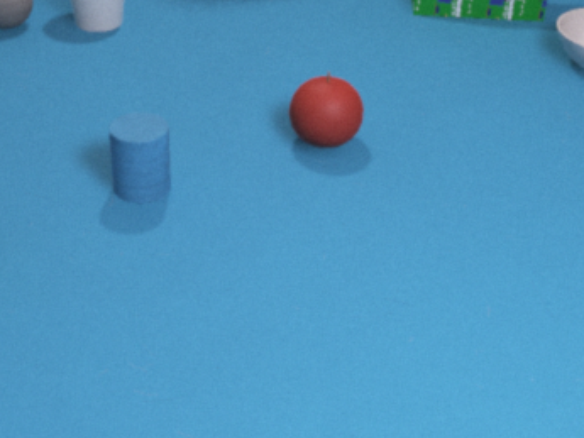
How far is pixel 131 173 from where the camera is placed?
2.950 ft

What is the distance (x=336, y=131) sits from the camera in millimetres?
971

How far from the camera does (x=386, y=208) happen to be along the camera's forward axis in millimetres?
926

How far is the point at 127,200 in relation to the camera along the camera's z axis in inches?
36.12

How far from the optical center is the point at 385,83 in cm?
112.5

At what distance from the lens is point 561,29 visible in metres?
1.152

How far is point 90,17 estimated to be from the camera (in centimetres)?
119.6

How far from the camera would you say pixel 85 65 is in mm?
1137
